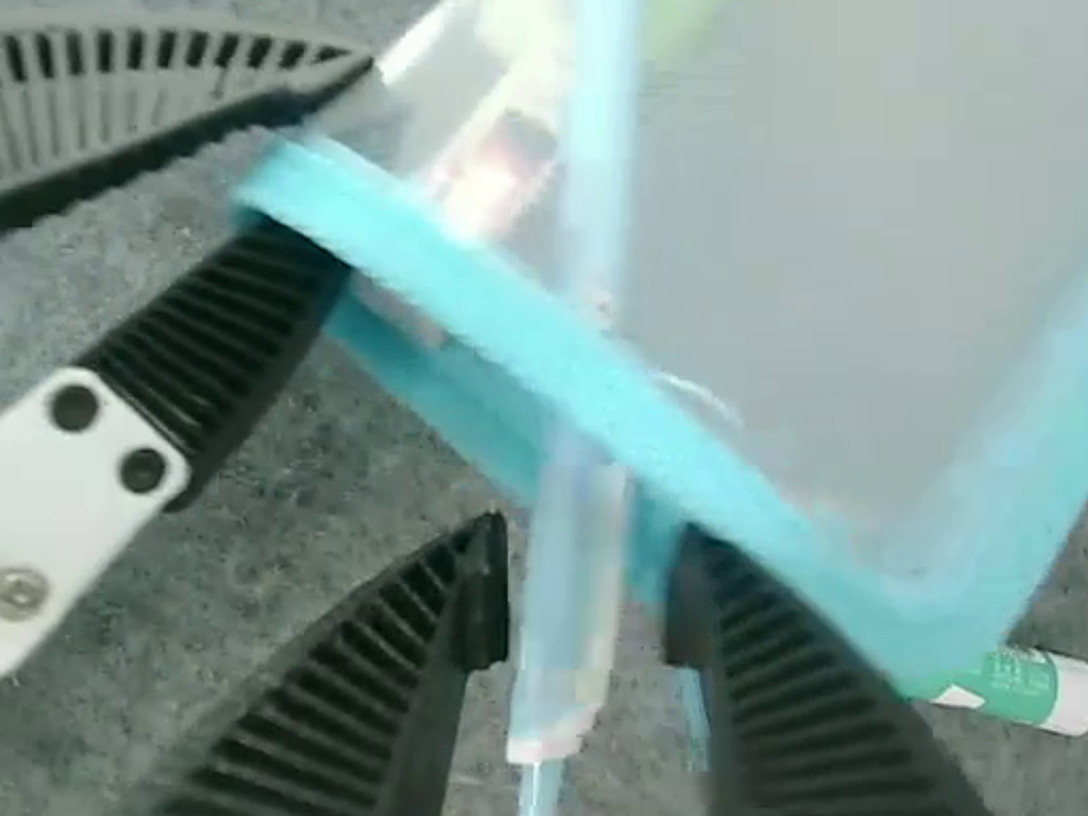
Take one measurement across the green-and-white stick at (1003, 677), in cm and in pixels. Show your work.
Physical size ~ 1.8 cm
Edge pixels: (994, 716), (1010, 649)
Apparent size = sqrt((1010 - 994)**2 + (716 - 649)**2) = 69 px
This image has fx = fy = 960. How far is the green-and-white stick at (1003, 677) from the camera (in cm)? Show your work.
Distance = focal length * physical size / apparent size = 960 * 1.8 / 69 = 25.0 cm
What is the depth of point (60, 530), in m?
0.12
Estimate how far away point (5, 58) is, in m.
0.14
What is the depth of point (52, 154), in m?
0.14
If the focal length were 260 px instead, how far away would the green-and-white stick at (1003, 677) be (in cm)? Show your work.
Distance = focal length * physical size / apparent size = 260 * 1.8 / 69 = 6.8 cm
